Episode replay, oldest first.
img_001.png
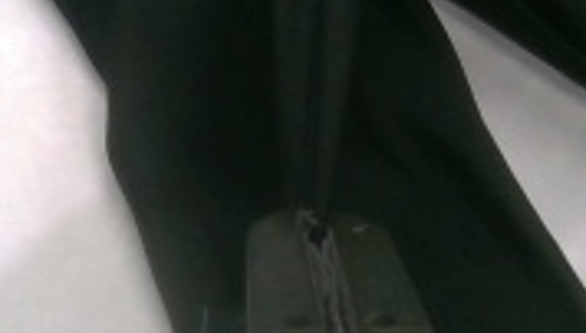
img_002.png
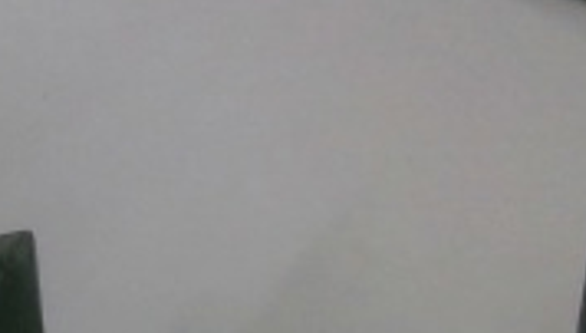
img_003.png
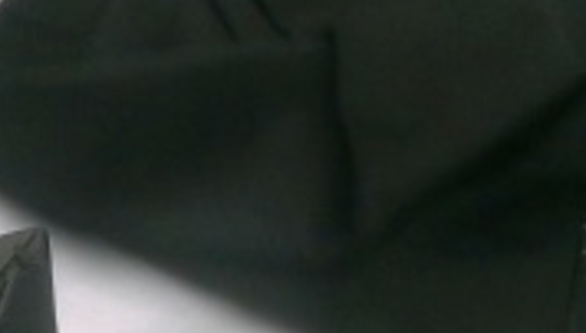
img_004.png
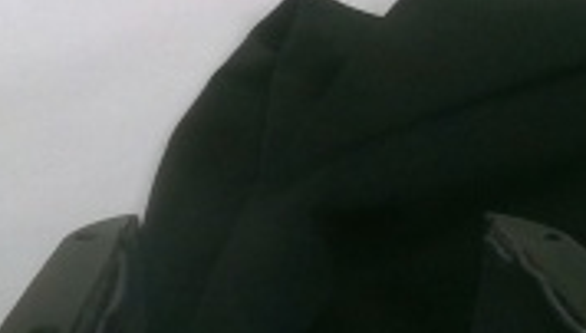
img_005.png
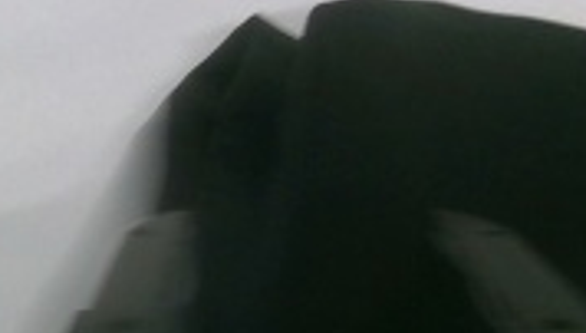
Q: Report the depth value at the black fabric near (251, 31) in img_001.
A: 18.4 cm.
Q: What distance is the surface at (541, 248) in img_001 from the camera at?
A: 19.2 cm.
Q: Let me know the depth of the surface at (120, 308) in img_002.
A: It's about 14.4 cm away.
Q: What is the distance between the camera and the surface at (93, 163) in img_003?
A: The camera is 13.9 cm from the surface at (93, 163) in img_003.
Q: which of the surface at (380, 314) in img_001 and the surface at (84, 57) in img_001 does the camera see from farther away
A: The surface at (84, 57) in img_001.
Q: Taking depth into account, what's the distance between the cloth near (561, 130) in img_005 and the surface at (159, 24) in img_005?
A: I get 8.7 cm.
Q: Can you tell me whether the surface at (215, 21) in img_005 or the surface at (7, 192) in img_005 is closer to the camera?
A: It looks like the surface at (7, 192) in img_005 is nearer.
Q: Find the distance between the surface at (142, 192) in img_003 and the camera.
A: 13.8 cm, roughly.
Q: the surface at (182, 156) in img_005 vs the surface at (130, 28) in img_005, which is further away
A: I think the surface at (130, 28) in img_005.
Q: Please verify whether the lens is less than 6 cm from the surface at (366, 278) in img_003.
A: No
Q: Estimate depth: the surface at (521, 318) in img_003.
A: Somewhere near 14.3 cm.
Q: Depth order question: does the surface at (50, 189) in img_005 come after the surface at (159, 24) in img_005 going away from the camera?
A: No
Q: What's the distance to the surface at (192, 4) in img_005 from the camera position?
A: The depth is 15.8 cm.
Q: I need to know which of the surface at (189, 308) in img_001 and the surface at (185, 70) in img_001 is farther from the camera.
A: Probably the surface at (185, 70) in img_001.
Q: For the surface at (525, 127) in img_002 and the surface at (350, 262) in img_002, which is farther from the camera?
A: The surface at (525, 127) in img_002, by depth.
